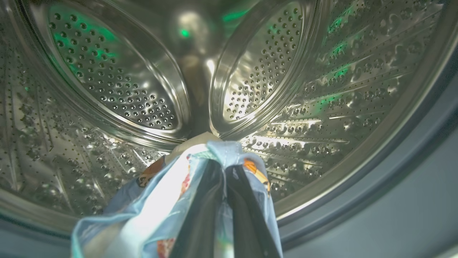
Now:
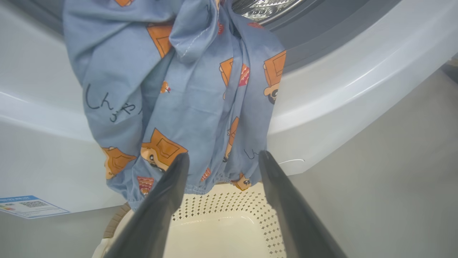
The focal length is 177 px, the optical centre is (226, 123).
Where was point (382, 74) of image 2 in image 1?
out of view
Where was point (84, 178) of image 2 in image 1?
out of view
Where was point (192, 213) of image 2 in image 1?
out of view
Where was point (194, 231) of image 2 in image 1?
out of view
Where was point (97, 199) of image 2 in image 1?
out of view
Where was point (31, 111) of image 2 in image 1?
out of view
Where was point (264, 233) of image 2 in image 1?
out of view
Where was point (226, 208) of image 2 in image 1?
out of view
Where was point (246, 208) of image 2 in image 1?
out of view
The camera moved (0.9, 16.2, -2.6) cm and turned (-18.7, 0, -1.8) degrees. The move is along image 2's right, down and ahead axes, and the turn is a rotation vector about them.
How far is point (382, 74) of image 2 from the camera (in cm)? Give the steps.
Match in image 1: out of view, so can't triangulate
Depth by eye ≈ 20.8 cm
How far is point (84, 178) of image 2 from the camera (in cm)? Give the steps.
Match in image 1: out of view, so can't triangulate
Depth by eye ≈ 20.6 cm
